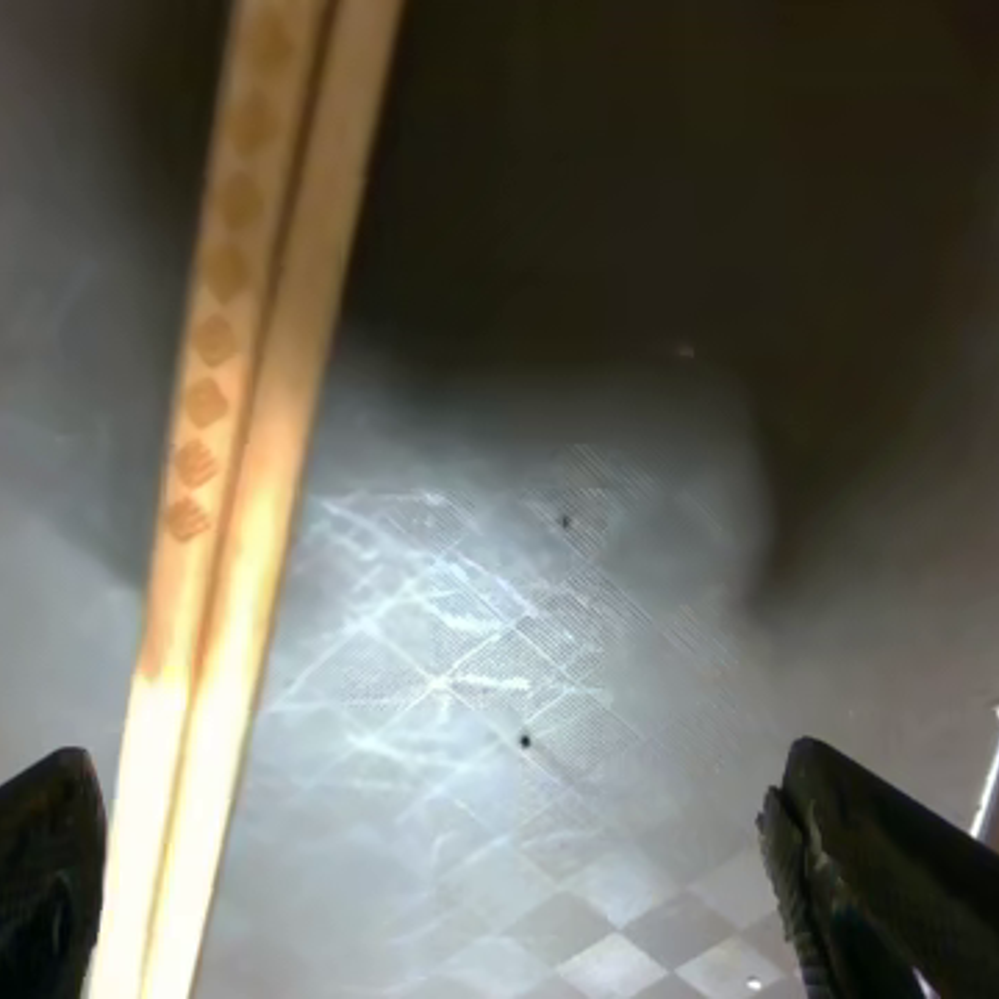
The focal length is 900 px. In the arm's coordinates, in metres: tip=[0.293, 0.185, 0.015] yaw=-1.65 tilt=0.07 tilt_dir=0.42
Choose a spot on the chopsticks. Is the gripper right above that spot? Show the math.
Chopsticks: pixel (237, 417)
Where the gripper would land: (428, 696)
Offset right in the picture ≈ -0.021 m
Offset up in the picture ≈ 0.038 m
Picture right, in the arm's axes = (cos(yaw), sin(yaw)) = (cos(-1.65), sin(-1.65)) = (-0.079, -0.997)
Picture up, in the arm's axes = (-sin(yaw), cos(yaw)) = (0.997, -0.079)
Move = offset right × picture right + offset up × picture up = -0.021 × (-0.079, -0.997) + 0.038 × (0.997, -0.079) = (0.040, 0.018) m
Target = tip + move = (0.293, 0.185) + (0.040, 0.018) = (0.333, 0.203) m
Distance to move = √(0.040² + 0.018²) = 0.044 m
Lined up (within 0.02 m)? 0.044 ≥ 0.02, so no
